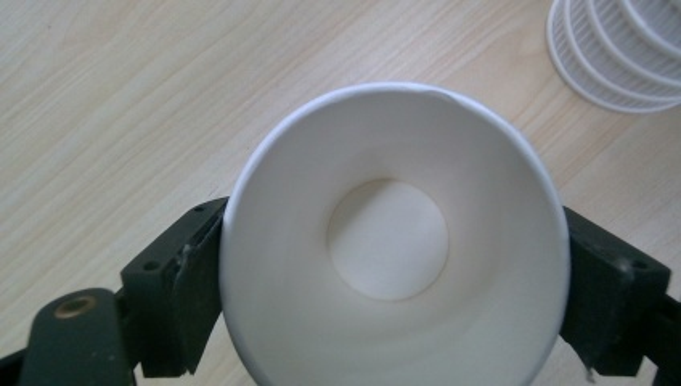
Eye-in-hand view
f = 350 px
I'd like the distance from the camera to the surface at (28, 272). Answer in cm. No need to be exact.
18
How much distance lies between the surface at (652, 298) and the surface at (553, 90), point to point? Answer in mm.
137
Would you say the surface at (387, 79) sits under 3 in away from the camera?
no
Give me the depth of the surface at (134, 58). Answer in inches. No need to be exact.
7
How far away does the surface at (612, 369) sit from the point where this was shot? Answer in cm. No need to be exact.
7
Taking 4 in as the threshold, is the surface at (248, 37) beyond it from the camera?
yes
